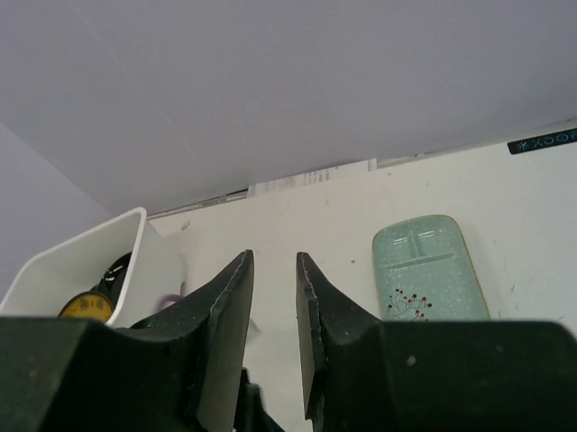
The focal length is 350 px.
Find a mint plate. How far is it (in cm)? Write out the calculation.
Pixel: (431, 265)
Edges: (375, 280), (472, 264)
Size in pixels = √((472 - 375)² + (280 - 264)²) = 98 px
Actual size ≈ 13.9 cm
Distance = focal length · actual size / size in pixels = 350 · 13.9 / 98 = 49.6 cm
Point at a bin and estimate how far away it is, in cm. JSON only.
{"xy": [81, 261], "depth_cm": 77.1}
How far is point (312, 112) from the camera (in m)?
0.699
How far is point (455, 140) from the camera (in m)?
0.694
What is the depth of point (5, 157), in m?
0.822
